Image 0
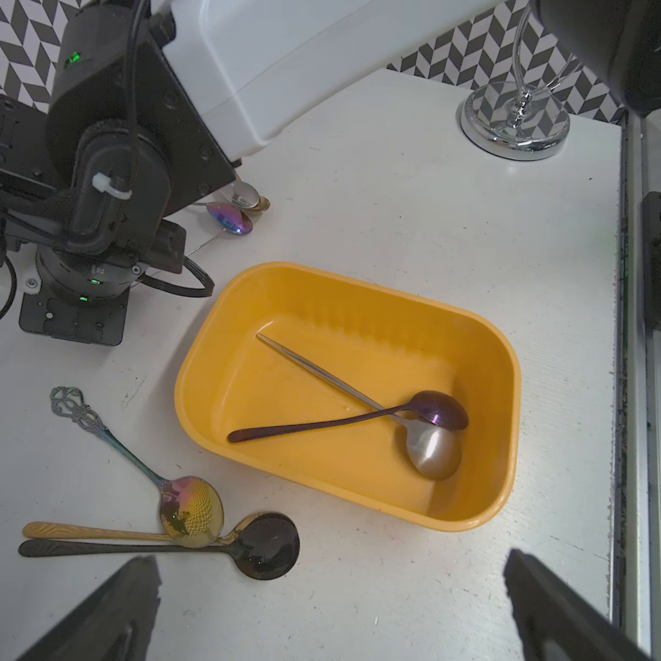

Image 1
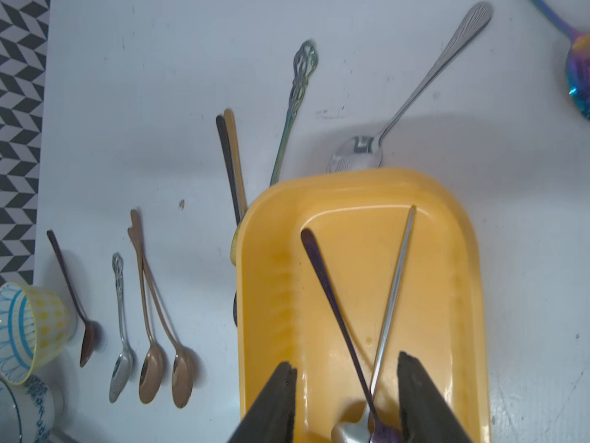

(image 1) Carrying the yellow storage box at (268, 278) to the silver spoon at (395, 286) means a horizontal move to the right in the frame.
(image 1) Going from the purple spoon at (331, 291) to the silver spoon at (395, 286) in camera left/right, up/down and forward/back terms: 5cm right, 1cm up and 2cm back.
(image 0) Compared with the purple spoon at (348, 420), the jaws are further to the left in the image.
